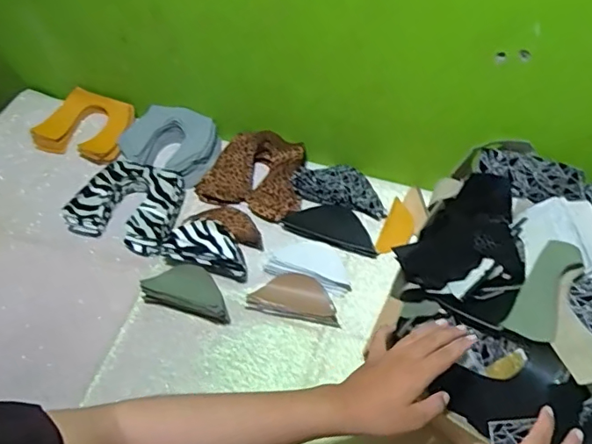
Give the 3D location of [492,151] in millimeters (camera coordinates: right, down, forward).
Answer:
(263, -95, 699)

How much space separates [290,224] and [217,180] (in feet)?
0.448

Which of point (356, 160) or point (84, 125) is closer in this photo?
point (356, 160)

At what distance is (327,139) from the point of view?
0.833m

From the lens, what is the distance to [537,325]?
0.565 m

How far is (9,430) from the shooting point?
1.110 ft

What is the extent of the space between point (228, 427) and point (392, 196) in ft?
1.577

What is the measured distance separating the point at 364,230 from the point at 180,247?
269 mm

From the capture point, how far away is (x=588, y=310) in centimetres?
55.1

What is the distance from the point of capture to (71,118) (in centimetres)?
91.5

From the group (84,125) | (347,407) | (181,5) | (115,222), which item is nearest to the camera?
(347,407)

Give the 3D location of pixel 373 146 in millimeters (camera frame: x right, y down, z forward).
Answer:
(118, -114, 793)

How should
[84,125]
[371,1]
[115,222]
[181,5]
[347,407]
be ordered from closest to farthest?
[347,407], [371,1], [181,5], [115,222], [84,125]

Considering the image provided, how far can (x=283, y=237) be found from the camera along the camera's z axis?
2.558ft

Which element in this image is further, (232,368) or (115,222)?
(115,222)

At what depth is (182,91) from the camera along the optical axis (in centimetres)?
87.0

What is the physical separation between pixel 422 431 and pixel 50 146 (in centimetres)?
73.0

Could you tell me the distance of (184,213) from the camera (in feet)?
2.718

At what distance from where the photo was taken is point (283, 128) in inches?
33.79

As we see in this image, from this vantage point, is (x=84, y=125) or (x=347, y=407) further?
(x=84, y=125)

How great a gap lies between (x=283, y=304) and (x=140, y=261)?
0.219 metres

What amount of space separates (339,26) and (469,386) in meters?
0.462

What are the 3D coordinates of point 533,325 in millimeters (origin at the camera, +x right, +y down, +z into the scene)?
(256, 111, 567)
